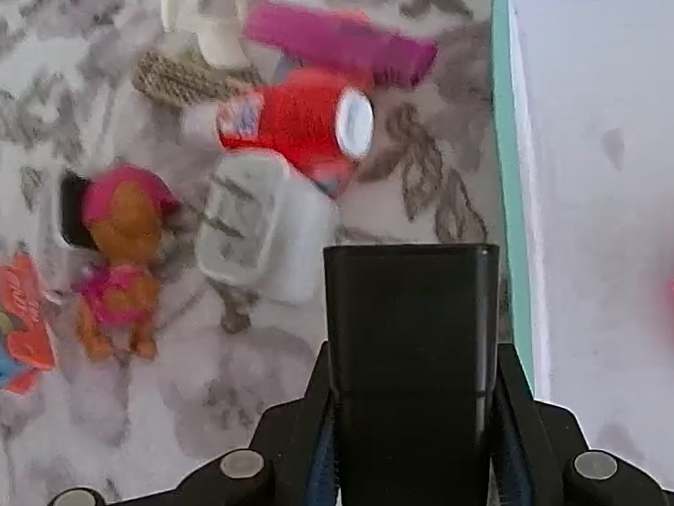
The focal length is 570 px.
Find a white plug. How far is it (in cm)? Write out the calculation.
Pixel: (264, 237)
Opposite edges: (248, 293), (286, 161)
Apparent size = √((286 - 248)² + (293 - 161)²) = 137 px
Actual size ≈ 4.2 cm
Distance from the camera = focal length · actual size / apparent size = 570 · 4.2 / 137 = 17.5 cm
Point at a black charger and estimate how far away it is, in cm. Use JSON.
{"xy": [408, 370], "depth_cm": 9.2}
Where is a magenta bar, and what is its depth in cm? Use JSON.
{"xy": [342, 41], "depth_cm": 19.4}
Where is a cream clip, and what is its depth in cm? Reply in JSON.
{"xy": [209, 6], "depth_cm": 21.6}
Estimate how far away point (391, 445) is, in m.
0.093
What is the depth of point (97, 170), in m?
0.254
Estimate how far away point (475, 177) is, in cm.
19.5
